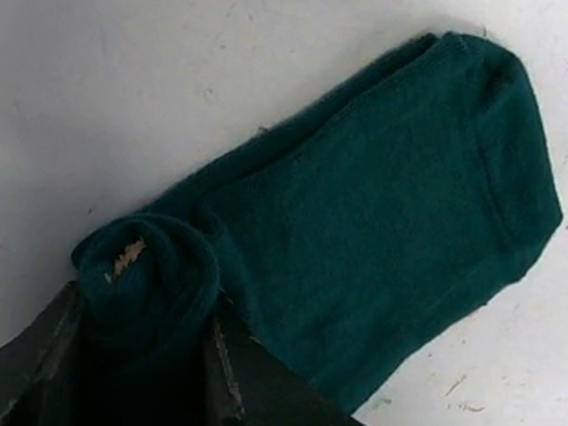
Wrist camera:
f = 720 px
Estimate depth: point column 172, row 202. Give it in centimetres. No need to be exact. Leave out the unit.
15

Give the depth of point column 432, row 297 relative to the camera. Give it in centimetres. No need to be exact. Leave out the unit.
20

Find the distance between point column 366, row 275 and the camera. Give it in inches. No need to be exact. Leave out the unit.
7

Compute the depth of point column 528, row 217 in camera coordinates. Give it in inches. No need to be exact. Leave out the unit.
8

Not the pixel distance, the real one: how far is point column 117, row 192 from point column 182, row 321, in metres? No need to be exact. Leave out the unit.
0.03

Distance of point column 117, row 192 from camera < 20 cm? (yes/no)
Yes

